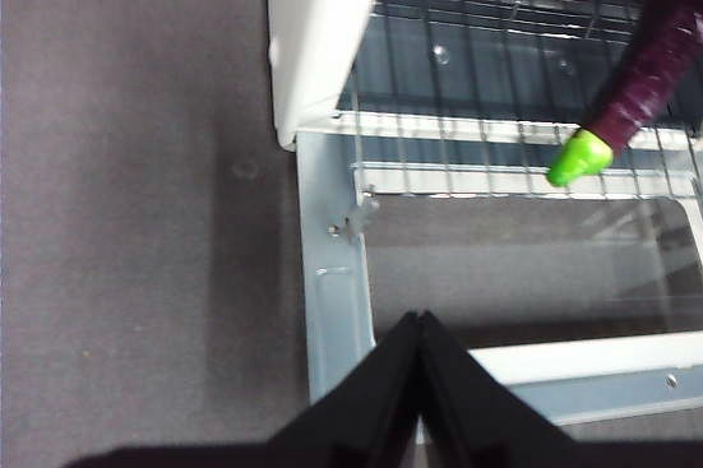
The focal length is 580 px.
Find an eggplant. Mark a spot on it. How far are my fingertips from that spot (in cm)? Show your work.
Where the fingertips would meet: pixel (422, 354), depth ~ 12.3 cm
Eggplant: pixel (679, 13), depth ~ 32.2 cm
Forward = object depth - fingertip depth = 32.2 - 12.3 = 19.9 cm
Right of the fingertips ~ 14.4 cm
Down from the fingertips ~ -14.1 cm
Distance = sqrt(forward**2 + right**2 + down**2) = sqrt(19.9**2 + 14.4**2 + (-14.1)**2) = 28.3 cm
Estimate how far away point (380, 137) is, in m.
0.333
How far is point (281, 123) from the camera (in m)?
0.309
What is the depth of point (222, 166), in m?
0.343
